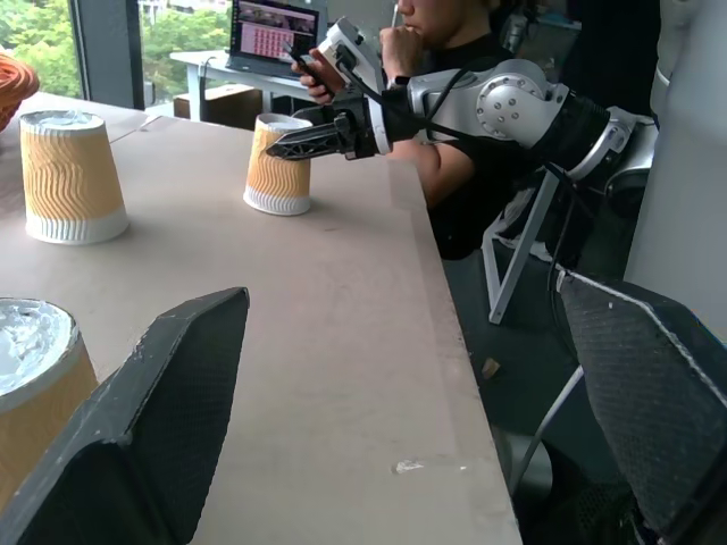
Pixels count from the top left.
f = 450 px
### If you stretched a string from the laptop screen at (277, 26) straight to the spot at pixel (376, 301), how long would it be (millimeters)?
~1205 millimeters

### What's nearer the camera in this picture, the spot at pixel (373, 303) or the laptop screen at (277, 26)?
the spot at pixel (373, 303)

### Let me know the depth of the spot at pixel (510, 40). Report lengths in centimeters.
~92.6 centimeters

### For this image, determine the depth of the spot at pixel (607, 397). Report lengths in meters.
~0.083 meters

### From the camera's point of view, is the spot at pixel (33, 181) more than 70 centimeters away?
nope

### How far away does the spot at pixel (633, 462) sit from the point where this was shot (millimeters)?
~76 millimeters

